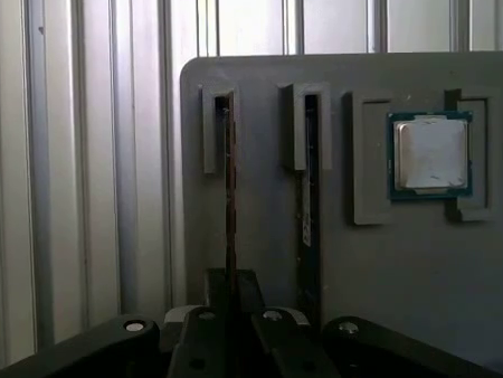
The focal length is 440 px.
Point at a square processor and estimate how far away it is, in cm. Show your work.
Position in the image: (429, 161)
Opposite edges: (430, 113), (430, 197)
Size in pixels = 197 - 113 = 84 px
Physical size: about 3.6 cm
Depth = focal length * physical size / size in pixels = 440 * 3.6 / 84 = 18.9 cm
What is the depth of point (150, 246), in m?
0.204
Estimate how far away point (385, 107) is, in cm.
18.8
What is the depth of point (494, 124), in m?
0.188
